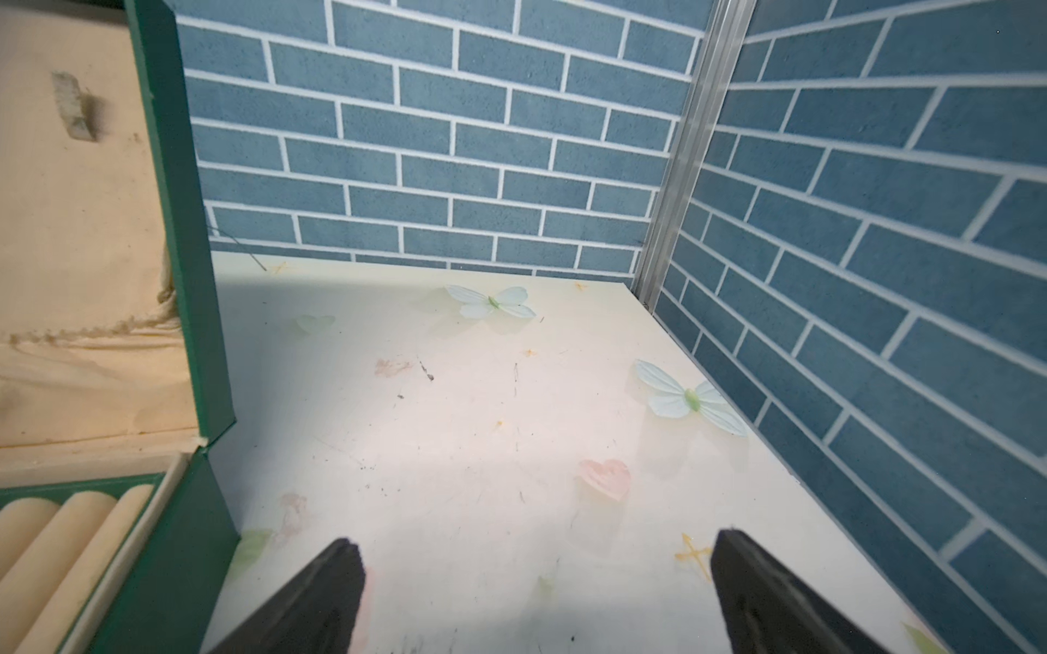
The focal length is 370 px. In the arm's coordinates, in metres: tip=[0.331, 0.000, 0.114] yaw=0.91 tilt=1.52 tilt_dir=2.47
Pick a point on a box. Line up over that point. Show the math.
Box: pixel (114, 375)
Where the gripper would land: below the picture
Error right in the picture: about -0.171 m
Error up in the picture: about 0.065 m
Picture right, in the arm's axes = (cos(yaw), sin(yaw)) = (cos(0.91), sin(0.91)) = (0.614, 0.790)
Picture up, in the arm's axes = (-sin(yaw), cos(yaw)) = (-0.790, 0.614)
Move = error right * picture right + error up * picture up = -0.171 * (0.614, 0.790) + 0.065 * (-0.790, 0.614) = (-0.156, -0.095) m
Target = tip + move = (0.331, 0.000) + (-0.156, -0.095) = (0.175, -0.095) m
Distance to move = sqrt((-0.156)^2 + (-0.095)^2) = 0.183 m
Lined up before moving (within 0.02 m)? 0.183 >= 0.02, so no
